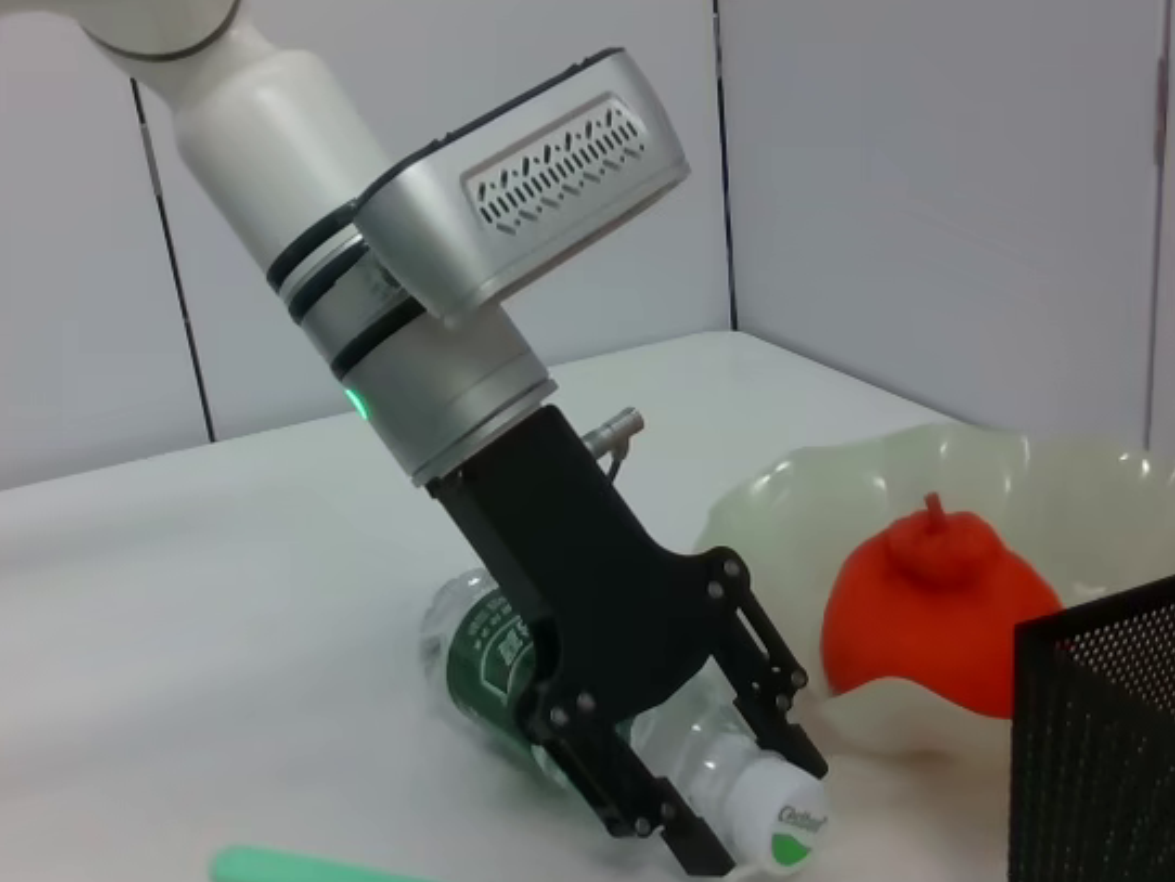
Tell me if the pale fruit plate located at (1089, 510) is up or down from the white cap located at (777, 805) in this photo.
(1) up (2) down
-> 1
When the pale fruit plate located at (1089, 510) is moved to the white cap located at (777, 805), does it go right or left in the photo?
(1) right (2) left
-> 2
Looking at this image, is the white cap located at (777, 805) narrow enough for a gripper whose fingers open to 0.5 inches?
(1) Yes (2) No
-> 2
